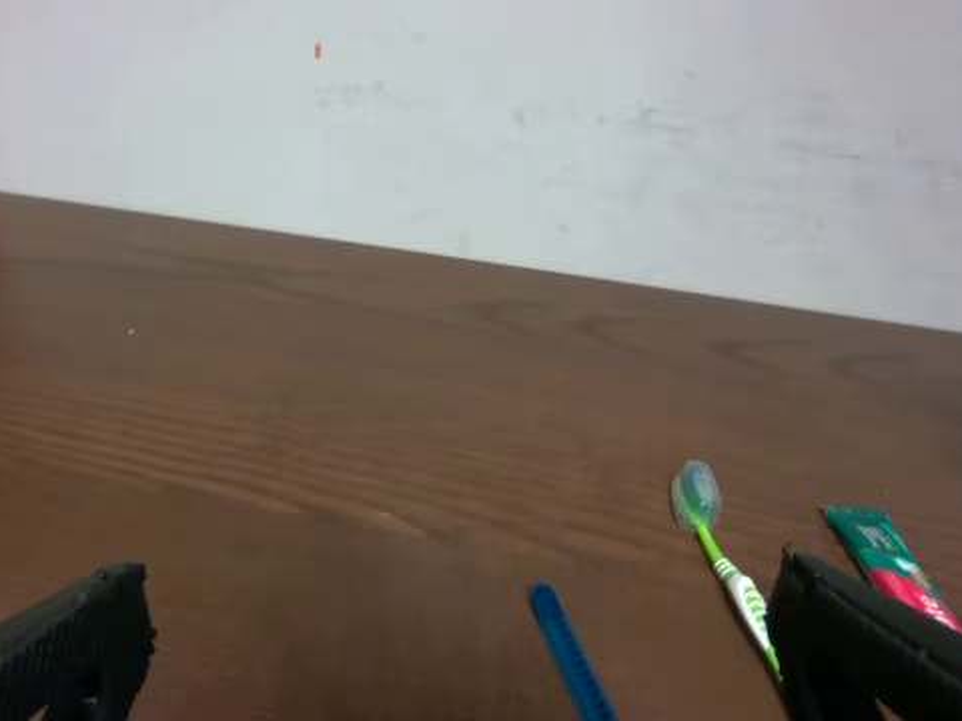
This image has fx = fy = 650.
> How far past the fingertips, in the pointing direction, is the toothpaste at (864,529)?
~19.7 cm.
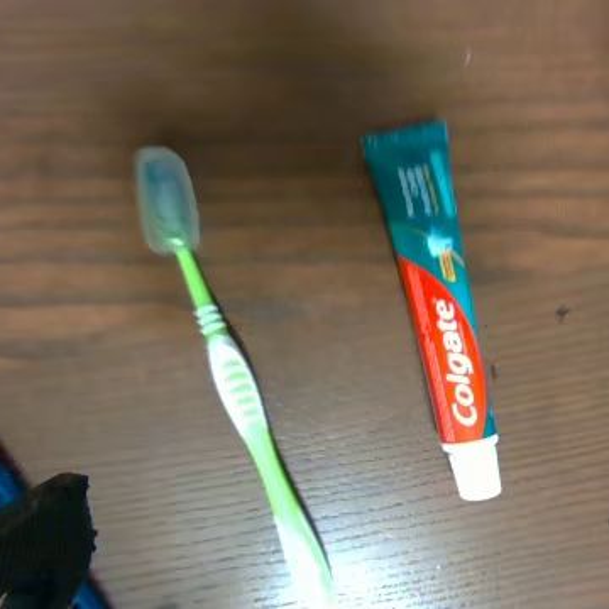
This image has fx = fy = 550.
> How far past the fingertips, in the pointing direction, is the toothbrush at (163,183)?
~11.6 cm.
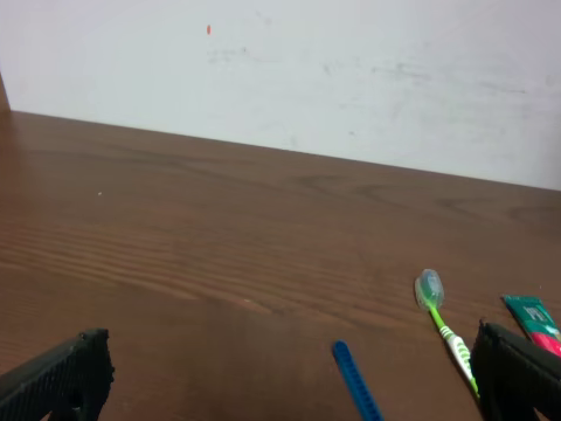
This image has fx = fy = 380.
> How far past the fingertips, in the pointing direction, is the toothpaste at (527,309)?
~19.7 cm.
